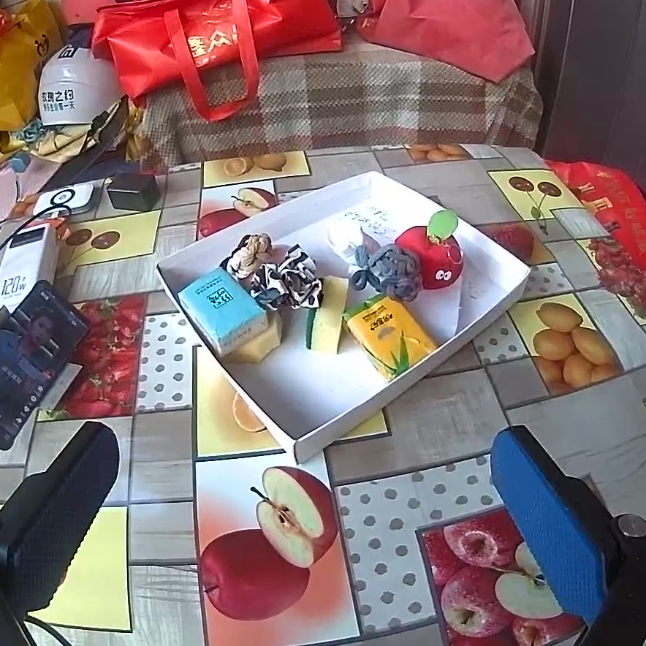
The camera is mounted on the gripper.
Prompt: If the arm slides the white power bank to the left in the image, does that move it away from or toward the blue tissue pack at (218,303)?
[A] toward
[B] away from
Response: [B] away from

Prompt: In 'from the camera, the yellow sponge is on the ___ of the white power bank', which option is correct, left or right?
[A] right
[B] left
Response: [A] right

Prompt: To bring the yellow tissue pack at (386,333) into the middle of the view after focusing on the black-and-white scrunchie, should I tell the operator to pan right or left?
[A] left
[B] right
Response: [B] right

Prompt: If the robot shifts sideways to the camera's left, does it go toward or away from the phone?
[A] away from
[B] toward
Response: [B] toward

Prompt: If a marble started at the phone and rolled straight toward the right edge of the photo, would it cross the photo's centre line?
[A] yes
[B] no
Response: [A] yes

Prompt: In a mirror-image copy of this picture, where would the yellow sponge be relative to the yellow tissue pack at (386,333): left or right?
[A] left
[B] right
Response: [B] right

